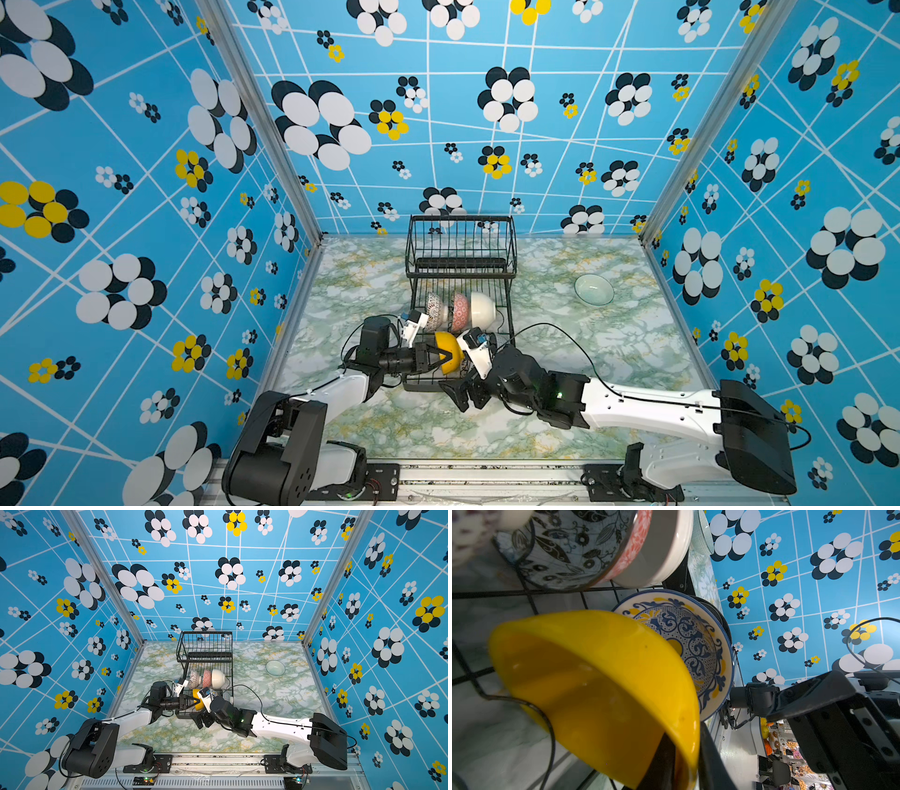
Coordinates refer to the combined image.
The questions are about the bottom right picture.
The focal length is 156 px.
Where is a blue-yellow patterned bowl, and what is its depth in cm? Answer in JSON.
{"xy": [691, 636], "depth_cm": 17.3}
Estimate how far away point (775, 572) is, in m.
0.638
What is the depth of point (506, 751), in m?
0.099
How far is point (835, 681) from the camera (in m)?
0.131
